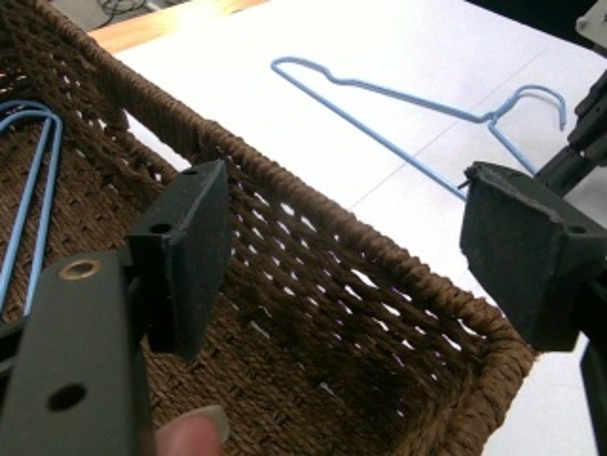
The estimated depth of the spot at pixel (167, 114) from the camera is 7.6 inches.
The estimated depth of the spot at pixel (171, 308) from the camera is 3.2 inches.
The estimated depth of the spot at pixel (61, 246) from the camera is 10.4 inches.
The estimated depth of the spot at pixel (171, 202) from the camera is 3.5 inches.
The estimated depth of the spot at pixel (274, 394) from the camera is 8.4 inches.
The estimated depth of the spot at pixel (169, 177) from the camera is 9.1 inches.
